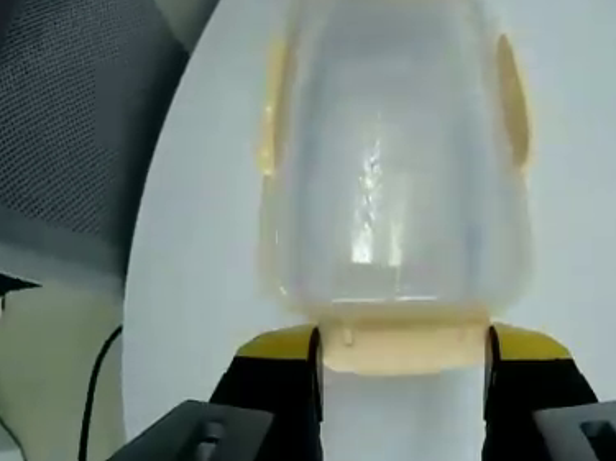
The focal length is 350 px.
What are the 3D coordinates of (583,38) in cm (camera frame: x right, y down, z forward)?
(22.7, -16.0, 19.0)

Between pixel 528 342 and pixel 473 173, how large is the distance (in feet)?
0.418

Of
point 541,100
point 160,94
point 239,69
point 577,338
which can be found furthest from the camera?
point 160,94

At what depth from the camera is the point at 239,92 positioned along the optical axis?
24.3 centimetres

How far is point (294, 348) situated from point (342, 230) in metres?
0.104

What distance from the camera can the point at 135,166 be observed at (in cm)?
26.7

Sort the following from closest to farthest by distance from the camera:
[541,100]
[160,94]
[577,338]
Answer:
1. [577,338]
2. [541,100]
3. [160,94]

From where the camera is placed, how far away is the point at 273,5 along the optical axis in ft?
0.831

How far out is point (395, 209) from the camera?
0.191 meters

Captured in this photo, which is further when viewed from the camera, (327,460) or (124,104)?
(124,104)

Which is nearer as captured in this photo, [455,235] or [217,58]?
[455,235]

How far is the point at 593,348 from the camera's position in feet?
0.529

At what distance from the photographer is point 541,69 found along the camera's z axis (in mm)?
196

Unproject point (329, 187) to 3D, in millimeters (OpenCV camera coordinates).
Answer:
(12, -24, 199)

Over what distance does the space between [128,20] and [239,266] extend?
0.749 ft

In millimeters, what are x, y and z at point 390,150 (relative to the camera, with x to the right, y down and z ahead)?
(48, -48, 198)

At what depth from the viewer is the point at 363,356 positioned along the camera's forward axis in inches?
4.76

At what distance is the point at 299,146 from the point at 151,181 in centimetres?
12.4

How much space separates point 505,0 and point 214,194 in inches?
11.10

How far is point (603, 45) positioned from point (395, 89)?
206 millimetres

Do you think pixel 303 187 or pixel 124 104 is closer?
pixel 303 187

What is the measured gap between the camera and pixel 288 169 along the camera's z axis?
0.206 metres

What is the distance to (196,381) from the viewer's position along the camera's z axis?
21.5 centimetres
